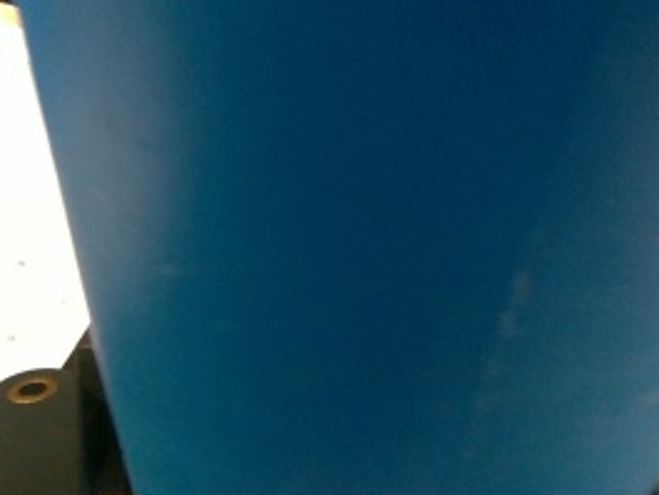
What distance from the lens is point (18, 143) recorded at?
280 millimetres

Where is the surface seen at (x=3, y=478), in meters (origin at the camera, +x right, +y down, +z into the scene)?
(-0.040, 0.028, 0.060)

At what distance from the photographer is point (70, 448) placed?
6.6cm

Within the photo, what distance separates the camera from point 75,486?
2.39 inches

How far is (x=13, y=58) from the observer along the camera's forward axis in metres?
0.38

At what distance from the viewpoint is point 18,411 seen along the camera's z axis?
72 mm

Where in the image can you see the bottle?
(379, 215)

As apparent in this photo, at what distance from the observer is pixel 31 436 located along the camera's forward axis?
67mm

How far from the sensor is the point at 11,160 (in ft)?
0.87

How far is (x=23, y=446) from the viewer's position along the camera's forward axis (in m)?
0.07

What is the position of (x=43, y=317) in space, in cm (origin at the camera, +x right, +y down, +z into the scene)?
(-10.2, 2.5, 18.1)
